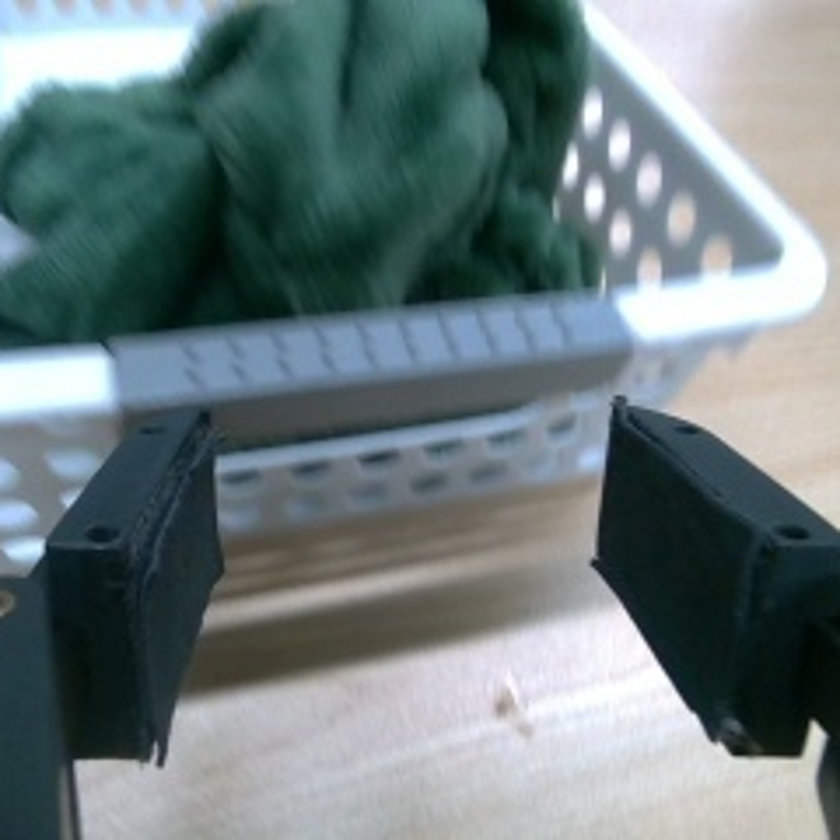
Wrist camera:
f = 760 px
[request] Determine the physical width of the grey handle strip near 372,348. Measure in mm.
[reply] 18 mm
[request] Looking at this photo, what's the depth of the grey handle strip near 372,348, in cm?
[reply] 11 cm
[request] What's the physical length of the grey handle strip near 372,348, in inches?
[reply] 3 in
